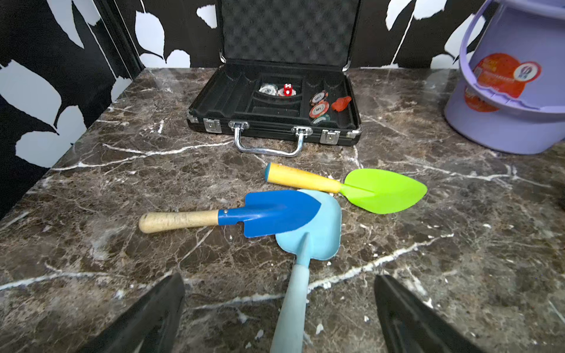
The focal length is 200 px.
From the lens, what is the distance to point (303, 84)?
424 mm

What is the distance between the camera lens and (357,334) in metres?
0.177

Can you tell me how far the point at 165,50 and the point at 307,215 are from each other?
22.54 inches

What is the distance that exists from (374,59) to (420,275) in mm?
560

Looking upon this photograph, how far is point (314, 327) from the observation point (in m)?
0.180

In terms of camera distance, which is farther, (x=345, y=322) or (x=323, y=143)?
(x=323, y=143)

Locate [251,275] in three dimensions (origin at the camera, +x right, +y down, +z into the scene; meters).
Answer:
(-0.027, 0.102, 0.207)

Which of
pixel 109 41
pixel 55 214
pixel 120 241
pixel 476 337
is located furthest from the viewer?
pixel 109 41

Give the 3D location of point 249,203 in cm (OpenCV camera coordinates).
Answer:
(-3.6, 3.8, 25.1)

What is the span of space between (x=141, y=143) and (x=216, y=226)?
0.702 ft

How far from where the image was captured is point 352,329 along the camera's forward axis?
179 mm

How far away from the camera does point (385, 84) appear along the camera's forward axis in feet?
1.598

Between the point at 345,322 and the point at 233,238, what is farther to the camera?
the point at 233,238

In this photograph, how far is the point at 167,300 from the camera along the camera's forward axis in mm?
83

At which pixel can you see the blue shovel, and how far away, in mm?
(275, 210), 239 mm

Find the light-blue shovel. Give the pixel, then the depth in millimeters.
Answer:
[312,225], 229 millimeters

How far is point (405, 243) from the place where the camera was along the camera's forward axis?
23.1 centimetres

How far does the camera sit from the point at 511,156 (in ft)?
1.073

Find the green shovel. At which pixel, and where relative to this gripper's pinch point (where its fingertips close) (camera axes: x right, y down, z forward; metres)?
(381, 191), offset (0.146, -0.024, 0.182)

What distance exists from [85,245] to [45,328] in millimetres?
73
